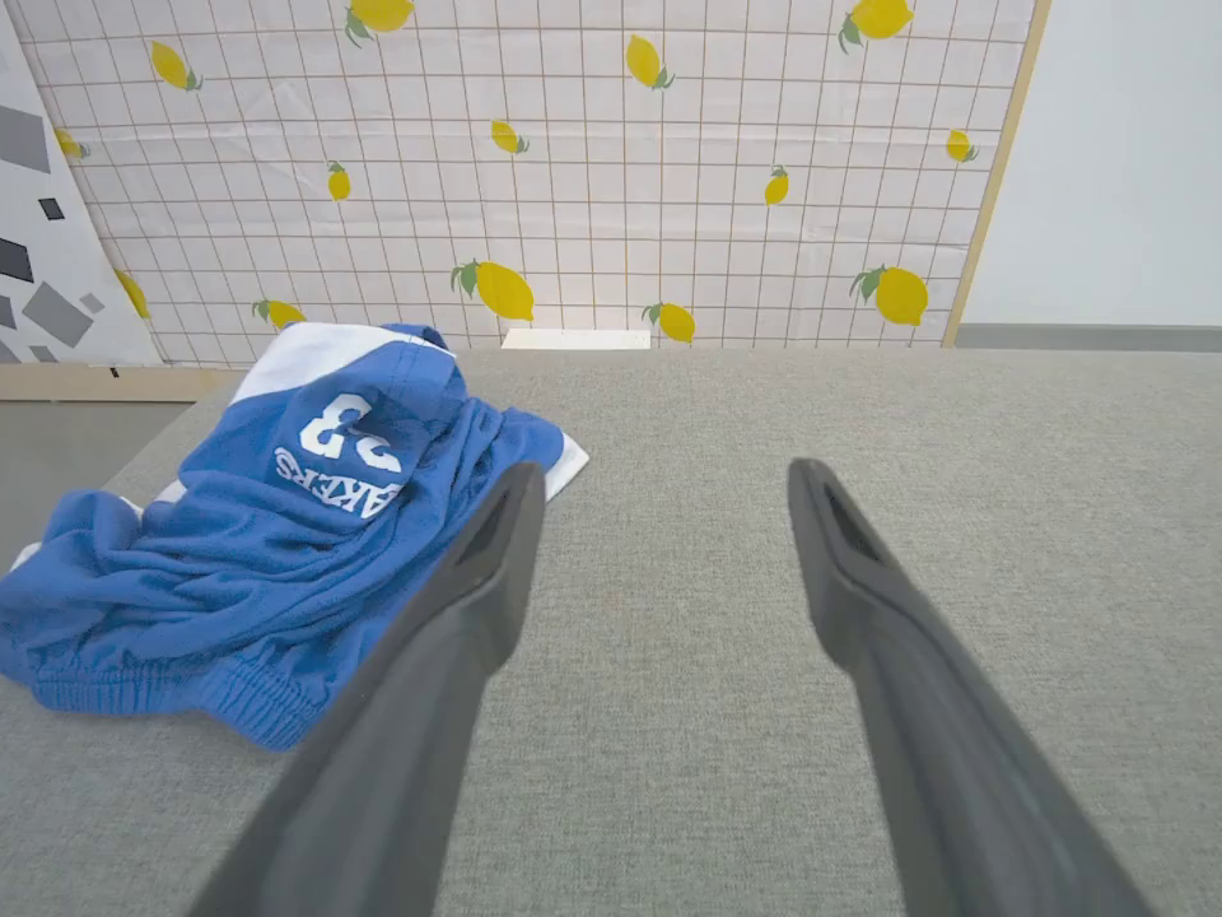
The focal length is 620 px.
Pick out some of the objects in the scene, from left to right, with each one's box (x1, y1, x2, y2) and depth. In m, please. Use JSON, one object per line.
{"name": "white patterned panel", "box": [9, 0, 1032, 366], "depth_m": 0.814}
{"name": "lemon print panel", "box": [151, 41, 202, 90], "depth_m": 0.737}
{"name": "lemon print panel", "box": [451, 260, 533, 321], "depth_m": 0.908}
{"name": "lemon print panel", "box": [625, 34, 675, 89], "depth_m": 0.743}
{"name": "lemon print panel", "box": [643, 303, 695, 343], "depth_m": 0.935}
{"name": "lemon print panel", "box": [852, 265, 928, 326], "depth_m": 0.907}

